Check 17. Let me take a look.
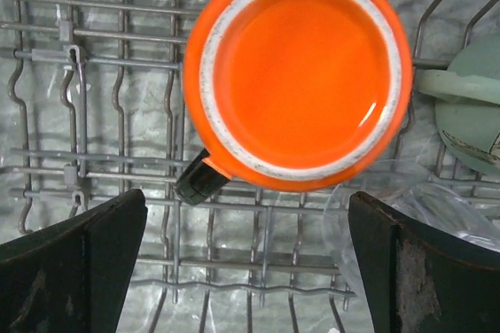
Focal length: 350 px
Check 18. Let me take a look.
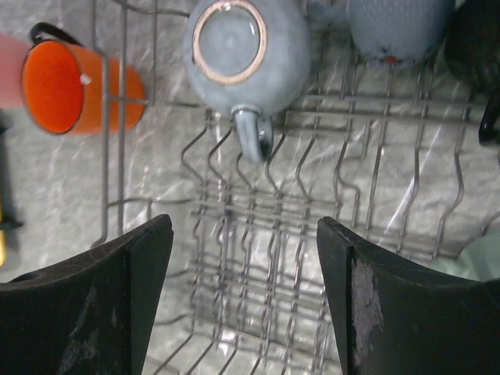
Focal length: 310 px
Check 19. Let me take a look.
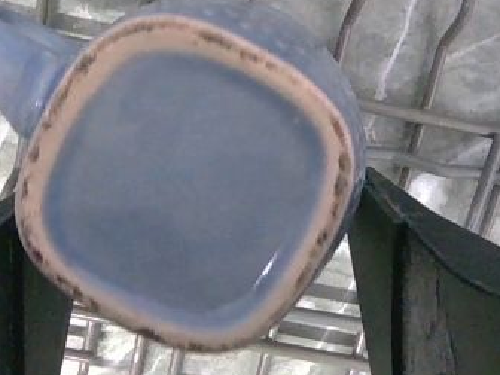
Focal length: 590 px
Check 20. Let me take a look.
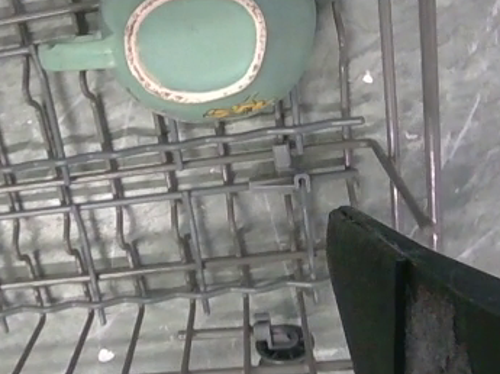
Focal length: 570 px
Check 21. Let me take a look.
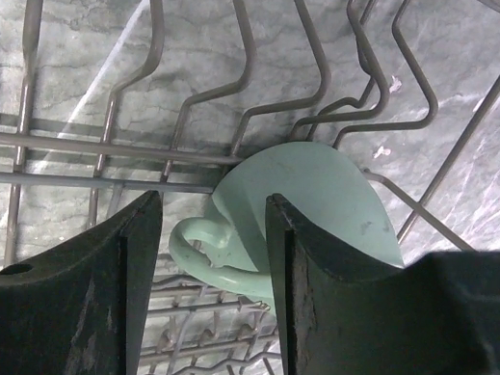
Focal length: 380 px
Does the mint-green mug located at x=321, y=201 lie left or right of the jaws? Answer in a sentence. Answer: Relative to my fingers, the mint-green mug located at x=321, y=201 is on my right.
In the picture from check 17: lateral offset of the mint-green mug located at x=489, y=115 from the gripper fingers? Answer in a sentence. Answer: The horizontal offset in the image from the tool tip to the mint-green mug located at x=489, y=115 is 0.120 meters right.
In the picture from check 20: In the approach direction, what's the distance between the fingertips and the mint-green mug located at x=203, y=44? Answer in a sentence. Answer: The approach depth from the fingertips to the mint-green mug located at x=203, y=44 is about 0.072 meters.
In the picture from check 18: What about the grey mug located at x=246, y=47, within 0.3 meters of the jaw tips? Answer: Yes
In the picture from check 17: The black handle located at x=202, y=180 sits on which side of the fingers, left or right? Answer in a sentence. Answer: Measured against the claw, the black handle located at x=202, y=180 lies left.
